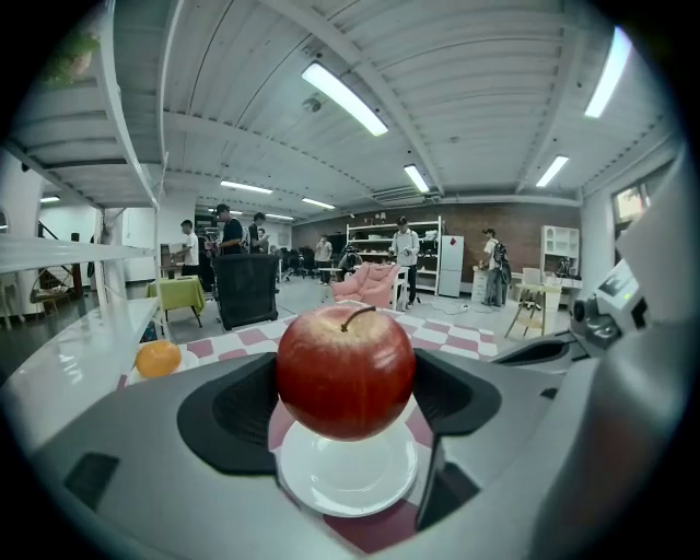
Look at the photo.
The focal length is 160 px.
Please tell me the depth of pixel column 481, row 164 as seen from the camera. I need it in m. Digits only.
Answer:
2.43
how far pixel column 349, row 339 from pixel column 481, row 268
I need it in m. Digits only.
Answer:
4.83
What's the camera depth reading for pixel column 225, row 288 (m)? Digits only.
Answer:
1.04
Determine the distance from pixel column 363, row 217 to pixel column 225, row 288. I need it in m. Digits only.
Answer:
5.05
